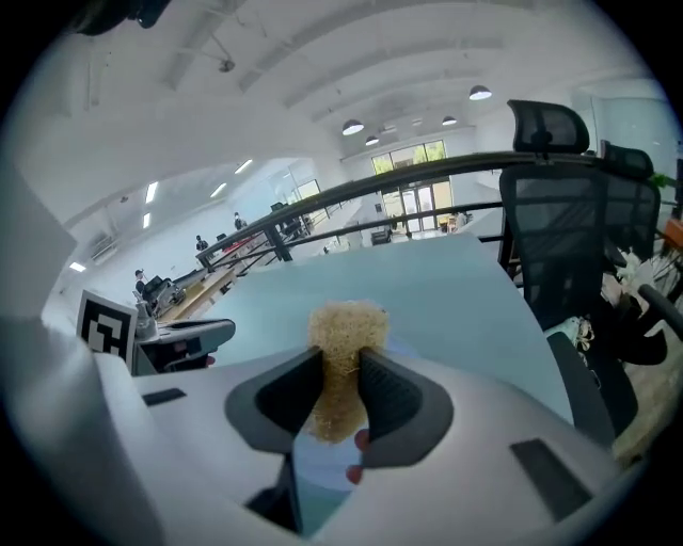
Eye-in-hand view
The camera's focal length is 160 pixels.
<question>the depth at pixel <404, 294>?</question>
<answer>1.2 feet</answer>
<question>What's the distance from my viewpoint to pixel <408, 257>?</question>
<answer>1.6 feet</answer>
<question>Under 0.8 feet from the camera, pixel <412, 258>?</question>
<answer>No</answer>
<question>How far from the camera would you say pixel <449, 198> is?</question>
<answer>16.7 feet</answer>
<question>Tell me the distance from the camera to pixel <471, 146>.</question>
<answer>12.9 feet</answer>
<question>How far from the camera would you say pixel <305, 193> is?</question>
<answer>16.4 feet</answer>
